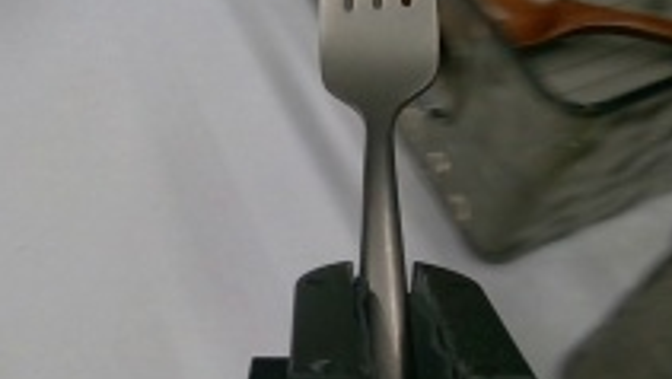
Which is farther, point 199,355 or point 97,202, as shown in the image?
point 97,202

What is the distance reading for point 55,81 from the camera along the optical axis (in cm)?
25.1

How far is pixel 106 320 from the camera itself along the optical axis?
20.1 cm

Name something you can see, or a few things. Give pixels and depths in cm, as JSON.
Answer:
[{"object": "fork", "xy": [371, 17], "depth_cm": 15.9}]

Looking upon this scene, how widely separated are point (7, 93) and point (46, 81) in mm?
14

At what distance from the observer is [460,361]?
0.240 ft

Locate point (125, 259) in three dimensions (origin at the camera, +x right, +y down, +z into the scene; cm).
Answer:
(-6.6, 2.2, 21.3)

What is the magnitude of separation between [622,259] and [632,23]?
0.095 m

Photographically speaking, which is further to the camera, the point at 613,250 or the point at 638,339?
the point at 613,250

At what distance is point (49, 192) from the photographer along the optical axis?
224mm

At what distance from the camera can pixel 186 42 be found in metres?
0.264

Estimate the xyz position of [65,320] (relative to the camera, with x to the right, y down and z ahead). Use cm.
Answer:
(-8.1, 3.9, 20.0)

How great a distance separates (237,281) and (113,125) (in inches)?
2.96

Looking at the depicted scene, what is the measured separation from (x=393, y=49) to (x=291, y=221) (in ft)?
0.278

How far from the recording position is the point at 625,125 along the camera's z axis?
170 mm

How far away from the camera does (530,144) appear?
0.567ft

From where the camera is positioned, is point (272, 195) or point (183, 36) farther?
point (183, 36)

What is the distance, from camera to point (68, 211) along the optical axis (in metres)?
0.221
